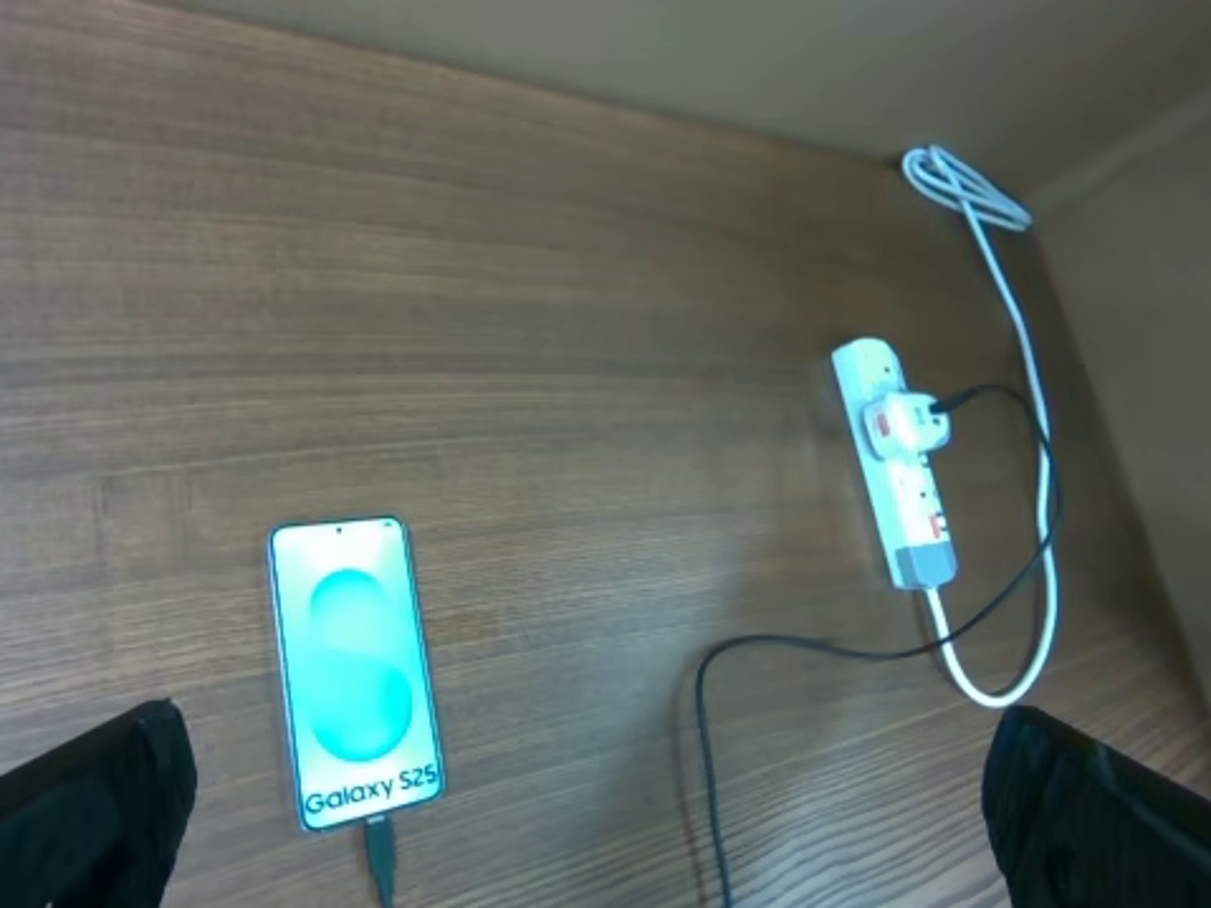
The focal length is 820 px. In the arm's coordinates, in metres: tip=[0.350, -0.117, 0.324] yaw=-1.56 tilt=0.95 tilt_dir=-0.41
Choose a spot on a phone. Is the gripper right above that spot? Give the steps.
Phone: at (355, 668)
Spot straight below the gripper: (224, 774)
Error right in the image ≈ 0.052 m
Error up in the image ≈ 0.050 m
Image right, in the arm's axes = (cos(yaw), sin(yaw)) = (cos(-1.56), sin(-1.56)) = (0.011, -1.000)
Image up, in the arm's axes = (-sin(yaw), cos(yaw)) = (1.000, 0.011)
Move = error right × image right + error up × image up = 0.052 × (0.011, -1.000) + 0.050 × (1.000, 0.011) = (0.051, -0.051) m
Target = tip + move = (0.350, -0.117) + (0.051, -0.051) = (0.401, -0.168) m
Distance to move = √(0.051² + (-0.051)²) = 0.072 m
Lined up (within 0.02 m)? 0.072 ≥ 0.02, so no
